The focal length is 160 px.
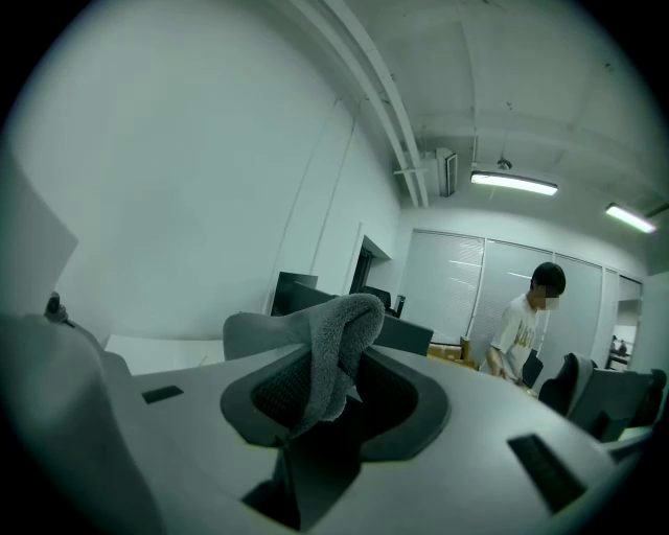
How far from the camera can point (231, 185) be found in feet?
2.159

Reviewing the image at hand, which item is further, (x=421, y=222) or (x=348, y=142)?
(x=421, y=222)

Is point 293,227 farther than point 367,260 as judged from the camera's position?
No

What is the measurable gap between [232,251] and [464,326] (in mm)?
2753

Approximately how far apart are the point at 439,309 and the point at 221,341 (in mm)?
2562

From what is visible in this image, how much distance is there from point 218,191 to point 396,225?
2.570m

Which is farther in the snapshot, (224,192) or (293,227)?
(293,227)

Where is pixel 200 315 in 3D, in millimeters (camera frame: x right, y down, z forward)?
(-687, 264, 633)

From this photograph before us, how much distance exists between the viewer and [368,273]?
2.823 metres

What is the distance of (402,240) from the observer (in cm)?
258.1

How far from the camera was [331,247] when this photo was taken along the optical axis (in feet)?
4.439

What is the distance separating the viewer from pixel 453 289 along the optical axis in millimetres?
1998

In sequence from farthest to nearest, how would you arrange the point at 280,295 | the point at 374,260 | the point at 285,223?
1. the point at 374,260
2. the point at 285,223
3. the point at 280,295

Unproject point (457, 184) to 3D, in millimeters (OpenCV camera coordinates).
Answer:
(2105, -1364, 2175)

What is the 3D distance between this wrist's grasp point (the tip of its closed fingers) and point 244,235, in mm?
844

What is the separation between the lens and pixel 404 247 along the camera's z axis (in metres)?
2.549

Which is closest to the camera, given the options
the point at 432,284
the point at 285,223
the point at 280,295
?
the point at 280,295

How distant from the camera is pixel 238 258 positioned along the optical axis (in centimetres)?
76.8

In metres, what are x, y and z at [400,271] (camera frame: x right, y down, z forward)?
(1.078, 0.136, 2.509)

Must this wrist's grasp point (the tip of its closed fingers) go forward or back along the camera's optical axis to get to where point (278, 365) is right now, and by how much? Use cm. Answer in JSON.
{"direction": "back", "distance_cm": 3.4}

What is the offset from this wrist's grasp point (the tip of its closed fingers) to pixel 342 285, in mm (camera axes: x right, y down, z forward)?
(72, 179, 1485)

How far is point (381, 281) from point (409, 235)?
929mm

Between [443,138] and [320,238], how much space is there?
7.888 ft

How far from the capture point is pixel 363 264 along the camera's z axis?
100.41 inches

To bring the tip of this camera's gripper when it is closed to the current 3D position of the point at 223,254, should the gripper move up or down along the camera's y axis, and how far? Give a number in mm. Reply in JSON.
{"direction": "up", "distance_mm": 96}

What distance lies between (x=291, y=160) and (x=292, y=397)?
1.122 metres

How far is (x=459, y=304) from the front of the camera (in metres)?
1.901
